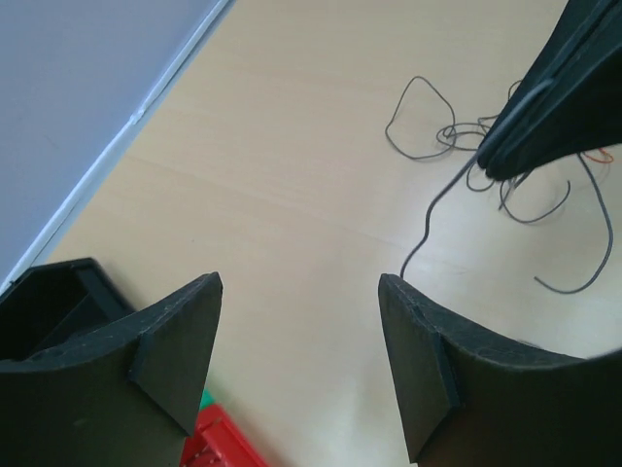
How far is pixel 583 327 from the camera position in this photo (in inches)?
12.62

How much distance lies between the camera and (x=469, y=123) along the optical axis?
43.4 centimetres

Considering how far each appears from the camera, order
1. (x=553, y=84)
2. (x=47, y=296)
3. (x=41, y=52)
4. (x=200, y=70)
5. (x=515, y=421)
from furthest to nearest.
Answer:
(x=200, y=70) → (x=41, y=52) → (x=47, y=296) → (x=553, y=84) → (x=515, y=421)

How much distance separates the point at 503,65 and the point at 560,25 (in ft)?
1.286

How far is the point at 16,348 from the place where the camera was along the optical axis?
1.396 feet

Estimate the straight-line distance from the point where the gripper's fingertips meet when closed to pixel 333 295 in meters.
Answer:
0.243

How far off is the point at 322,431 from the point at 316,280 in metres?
0.142

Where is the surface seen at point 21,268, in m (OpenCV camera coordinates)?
(-0.399, 0.040, 0.514)

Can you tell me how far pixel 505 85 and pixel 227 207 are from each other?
36.2 centimetres

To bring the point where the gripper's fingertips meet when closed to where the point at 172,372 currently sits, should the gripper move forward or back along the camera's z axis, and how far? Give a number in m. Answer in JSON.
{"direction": "back", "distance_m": 0.051}

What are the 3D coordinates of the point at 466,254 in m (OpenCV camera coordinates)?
(0.149, 0.015, 0.372)

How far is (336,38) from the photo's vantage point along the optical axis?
0.549 metres

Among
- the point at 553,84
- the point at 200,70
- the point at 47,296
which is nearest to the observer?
the point at 553,84

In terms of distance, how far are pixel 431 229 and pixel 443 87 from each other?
195mm

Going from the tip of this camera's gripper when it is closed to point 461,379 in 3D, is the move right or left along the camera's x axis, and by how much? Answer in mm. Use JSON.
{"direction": "right", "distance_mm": 32}

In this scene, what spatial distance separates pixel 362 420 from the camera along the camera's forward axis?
332 mm

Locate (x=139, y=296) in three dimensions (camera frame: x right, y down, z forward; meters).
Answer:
(-0.204, 0.067, 0.443)

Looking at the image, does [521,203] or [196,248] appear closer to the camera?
[521,203]

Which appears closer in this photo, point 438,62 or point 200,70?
point 438,62

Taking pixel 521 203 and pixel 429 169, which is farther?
pixel 429 169

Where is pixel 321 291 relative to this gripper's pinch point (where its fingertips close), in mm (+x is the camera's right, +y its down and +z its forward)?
(13, 38, 242)

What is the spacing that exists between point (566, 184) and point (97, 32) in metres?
0.607

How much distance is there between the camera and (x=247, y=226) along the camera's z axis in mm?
448

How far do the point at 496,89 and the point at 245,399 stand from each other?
0.440m

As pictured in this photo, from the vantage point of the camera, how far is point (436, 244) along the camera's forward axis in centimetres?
38.4

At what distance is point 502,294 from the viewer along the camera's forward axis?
34.8 cm

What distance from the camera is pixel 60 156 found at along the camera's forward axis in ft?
1.717
